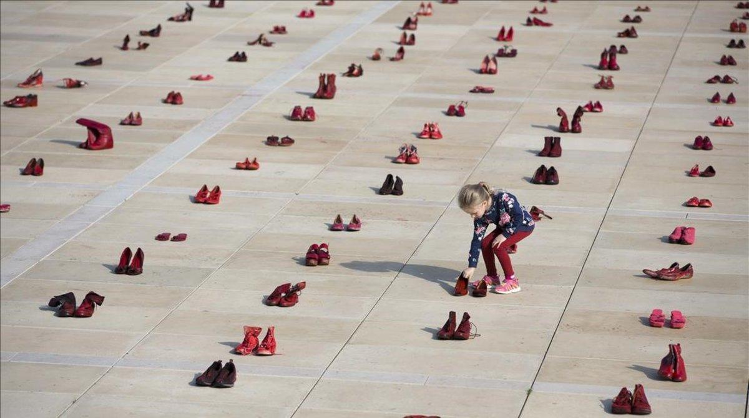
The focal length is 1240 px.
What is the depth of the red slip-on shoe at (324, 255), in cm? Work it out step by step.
Opposite edges: (324, 242), (324, 265)
True span across the line of sight ≈ 30.2 cm
Span in pixels = 265 − 242 = 23 px
Depth = focal length × true span ÷ span in pixels = 1240 × 30.2 ÷ 23 = 1628.2 cm
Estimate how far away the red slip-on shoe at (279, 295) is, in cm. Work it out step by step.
Opposite edges: (285, 283), (269, 306)
True span across the line of sight ≈ 35.1 cm
Span in pixels = √((285 − 269)² + (306 − 283)²) = 28 px
Depth = focal length × true span ÷ span in pixels = 1240 × 35.1 ÷ 28 = 1554.4 cm
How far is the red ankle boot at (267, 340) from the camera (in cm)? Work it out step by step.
Opposite edges: (270, 326), (267, 355)
True span across the line of sight ≈ 33.6 cm
Span in pixels = √((270 − 267)² + (355 − 326)²) = 29 px
Depth = focal length × true span ÷ span in pixels = 1240 × 33.6 ÷ 29 = 1436.7 cm
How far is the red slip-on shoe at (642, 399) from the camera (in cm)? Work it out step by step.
Opposite edges: (641, 384), (641, 415)
True span across the line of sight ≈ 30.2 cm
Span in pixels = 415 − 384 = 31 px
Depth = focal length × true span ÷ span in pixels = 1240 × 30.2 ÷ 31 = 1208.0 cm
